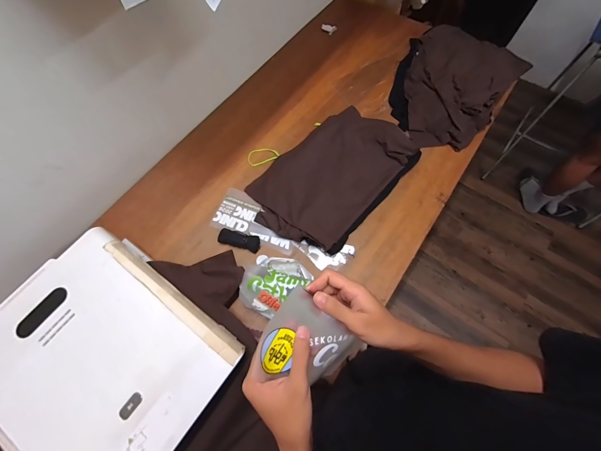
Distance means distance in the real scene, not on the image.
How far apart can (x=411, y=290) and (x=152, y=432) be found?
54.44 inches

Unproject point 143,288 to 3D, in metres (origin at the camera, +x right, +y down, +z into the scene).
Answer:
(-0.360, 0.144, 0.617)

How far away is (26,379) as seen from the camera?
554 millimetres

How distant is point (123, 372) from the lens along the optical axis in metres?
0.56

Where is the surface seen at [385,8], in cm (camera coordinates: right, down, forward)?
(39.6, -100.7, 124.6)

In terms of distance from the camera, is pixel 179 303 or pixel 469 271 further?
pixel 469 271

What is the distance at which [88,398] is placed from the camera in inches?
21.29

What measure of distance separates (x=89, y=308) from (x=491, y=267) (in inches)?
74.92

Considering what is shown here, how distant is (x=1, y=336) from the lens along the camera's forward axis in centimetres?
57.9

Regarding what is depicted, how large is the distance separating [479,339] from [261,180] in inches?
57.17

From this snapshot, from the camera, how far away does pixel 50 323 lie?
59.1cm

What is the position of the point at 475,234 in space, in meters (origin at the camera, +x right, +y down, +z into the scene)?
(1.095, 0.059, 1.678)

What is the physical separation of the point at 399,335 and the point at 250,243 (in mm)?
576

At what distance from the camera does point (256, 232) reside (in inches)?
33.61

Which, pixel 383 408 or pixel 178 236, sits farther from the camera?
pixel 178 236

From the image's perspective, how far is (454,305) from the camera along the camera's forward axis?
4.998ft

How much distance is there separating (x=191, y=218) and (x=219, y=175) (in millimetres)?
179

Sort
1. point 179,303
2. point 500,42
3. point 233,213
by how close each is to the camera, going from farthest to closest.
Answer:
point 500,42 → point 233,213 → point 179,303

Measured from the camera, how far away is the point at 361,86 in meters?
1.08

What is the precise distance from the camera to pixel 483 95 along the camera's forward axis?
0.90 meters

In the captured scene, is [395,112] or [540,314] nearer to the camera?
[395,112]

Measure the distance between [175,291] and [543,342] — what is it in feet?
2.19

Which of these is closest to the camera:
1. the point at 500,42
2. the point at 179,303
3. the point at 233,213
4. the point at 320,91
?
the point at 179,303
